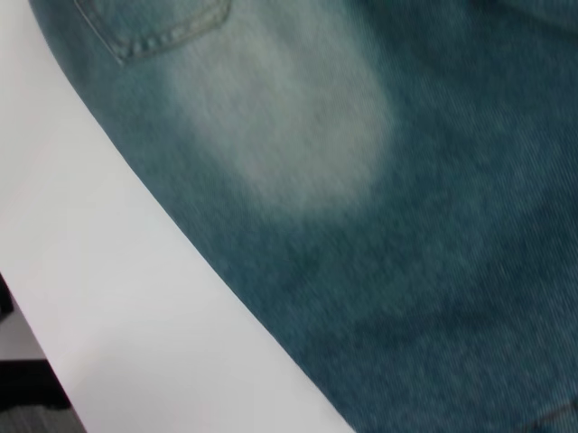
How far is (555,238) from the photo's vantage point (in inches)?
7.75

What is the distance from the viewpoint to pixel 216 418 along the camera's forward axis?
0.820ft

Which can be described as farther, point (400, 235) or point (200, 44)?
point (200, 44)

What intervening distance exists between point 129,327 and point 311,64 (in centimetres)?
16.0

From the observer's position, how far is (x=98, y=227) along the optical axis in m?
0.304

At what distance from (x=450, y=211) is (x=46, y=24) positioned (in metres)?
0.286

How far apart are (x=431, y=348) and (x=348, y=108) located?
0.109 m

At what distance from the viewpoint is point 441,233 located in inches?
8.54

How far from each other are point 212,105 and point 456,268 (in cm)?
14.8

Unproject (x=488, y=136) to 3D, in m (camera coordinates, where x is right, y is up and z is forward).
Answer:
(0.075, 0.032, 0.213)

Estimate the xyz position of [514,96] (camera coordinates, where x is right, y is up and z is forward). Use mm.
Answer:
(84, 47, 211)

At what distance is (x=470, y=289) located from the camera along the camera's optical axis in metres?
0.208

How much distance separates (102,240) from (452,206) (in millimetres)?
188

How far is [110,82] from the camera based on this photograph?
31.8 centimetres

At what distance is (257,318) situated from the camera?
0.815 feet

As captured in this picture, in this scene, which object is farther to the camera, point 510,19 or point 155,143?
point 155,143

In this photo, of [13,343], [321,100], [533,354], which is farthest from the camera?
[13,343]

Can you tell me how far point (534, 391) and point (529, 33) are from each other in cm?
13.4

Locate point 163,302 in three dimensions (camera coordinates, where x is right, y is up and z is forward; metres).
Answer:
(-0.066, -0.042, 0.275)

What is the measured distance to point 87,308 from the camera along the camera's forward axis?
298 mm

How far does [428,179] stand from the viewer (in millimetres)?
223

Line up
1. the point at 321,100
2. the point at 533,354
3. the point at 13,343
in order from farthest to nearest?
the point at 13,343
the point at 321,100
the point at 533,354

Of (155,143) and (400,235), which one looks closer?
(400,235)
